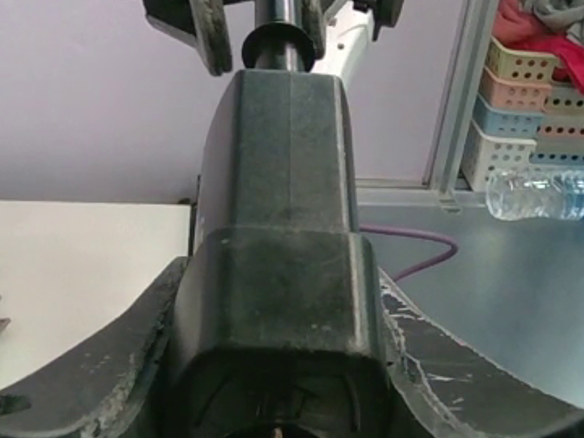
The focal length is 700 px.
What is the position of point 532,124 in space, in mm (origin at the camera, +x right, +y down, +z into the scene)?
(284, -112, 820)

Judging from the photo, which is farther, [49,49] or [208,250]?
[49,49]

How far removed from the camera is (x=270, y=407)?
0.313ft

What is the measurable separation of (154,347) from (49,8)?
2.345 feet

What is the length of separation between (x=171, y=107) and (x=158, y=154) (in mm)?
64

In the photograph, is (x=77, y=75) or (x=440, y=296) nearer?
(x=440, y=296)

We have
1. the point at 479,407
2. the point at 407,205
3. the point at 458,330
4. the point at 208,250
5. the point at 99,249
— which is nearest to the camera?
the point at 479,407

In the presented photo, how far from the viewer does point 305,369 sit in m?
0.091

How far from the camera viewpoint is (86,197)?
85.5cm

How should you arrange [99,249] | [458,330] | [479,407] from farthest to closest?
[99,249] > [458,330] > [479,407]

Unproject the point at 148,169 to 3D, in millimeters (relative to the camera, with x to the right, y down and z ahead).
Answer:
(-175, -61, 846)

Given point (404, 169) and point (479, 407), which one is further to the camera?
point (404, 169)

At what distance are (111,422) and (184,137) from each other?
774 mm

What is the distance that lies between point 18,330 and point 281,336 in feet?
1.913

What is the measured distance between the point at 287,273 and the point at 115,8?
70.3cm

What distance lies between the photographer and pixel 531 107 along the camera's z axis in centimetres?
81.0

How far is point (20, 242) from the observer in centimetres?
72.0

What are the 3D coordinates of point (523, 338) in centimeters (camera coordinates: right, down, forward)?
(21.8, 11.2, 66.7)

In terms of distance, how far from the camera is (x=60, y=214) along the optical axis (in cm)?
76.9

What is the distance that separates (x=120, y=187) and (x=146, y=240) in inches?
5.38

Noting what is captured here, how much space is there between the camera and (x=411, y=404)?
0.261 ft

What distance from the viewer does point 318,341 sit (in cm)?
9.0

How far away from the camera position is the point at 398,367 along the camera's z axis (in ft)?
0.295
